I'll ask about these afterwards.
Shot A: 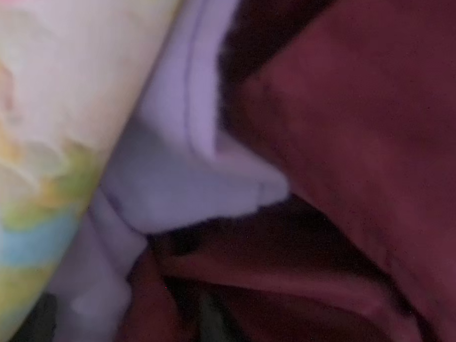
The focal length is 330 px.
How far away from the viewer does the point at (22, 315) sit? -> About 2.3 in.
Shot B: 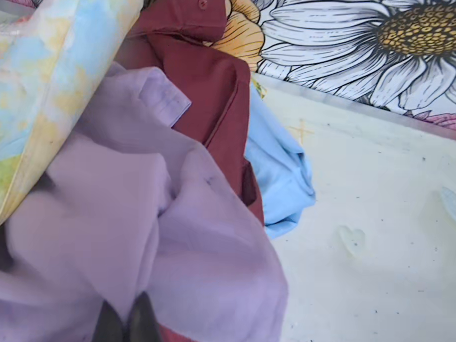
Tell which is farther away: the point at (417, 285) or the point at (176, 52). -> The point at (417, 285).
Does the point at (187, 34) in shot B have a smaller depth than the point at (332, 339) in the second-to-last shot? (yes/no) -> No.
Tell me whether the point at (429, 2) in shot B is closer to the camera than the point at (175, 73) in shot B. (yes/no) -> No.
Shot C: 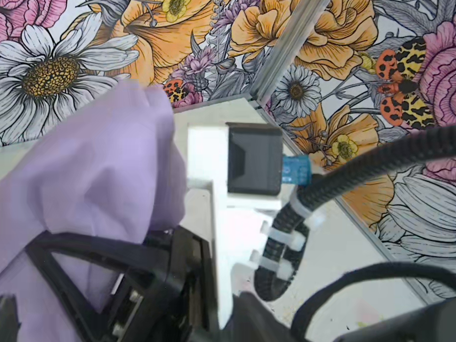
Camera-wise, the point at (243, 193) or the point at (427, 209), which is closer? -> The point at (243, 193).
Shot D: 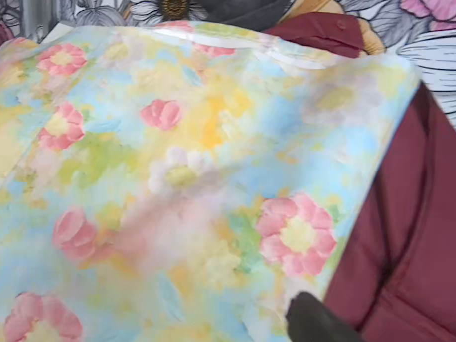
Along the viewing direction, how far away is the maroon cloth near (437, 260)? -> About 10.9 in.
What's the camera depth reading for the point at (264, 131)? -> About 10.4 in.
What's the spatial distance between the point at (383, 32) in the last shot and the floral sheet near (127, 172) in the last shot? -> About 14.4 in.
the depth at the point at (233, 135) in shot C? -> About 6.6 in.
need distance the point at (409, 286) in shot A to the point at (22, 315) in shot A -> About 2.9 in.
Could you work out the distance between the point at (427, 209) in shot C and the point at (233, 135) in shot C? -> About 27.6 in.
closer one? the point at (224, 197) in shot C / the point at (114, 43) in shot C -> The point at (224, 197) in shot C.
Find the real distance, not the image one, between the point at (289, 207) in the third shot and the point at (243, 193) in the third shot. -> About 0.9 in.
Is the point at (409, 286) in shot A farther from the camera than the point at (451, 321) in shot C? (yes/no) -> No.
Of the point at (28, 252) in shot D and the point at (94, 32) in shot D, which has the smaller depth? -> The point at (28, 252) in shot D.
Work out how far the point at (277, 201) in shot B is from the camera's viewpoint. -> About 12.8 in.
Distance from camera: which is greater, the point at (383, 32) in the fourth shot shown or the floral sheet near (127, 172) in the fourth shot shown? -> The point at (383, 32) in the fourth shot shown.
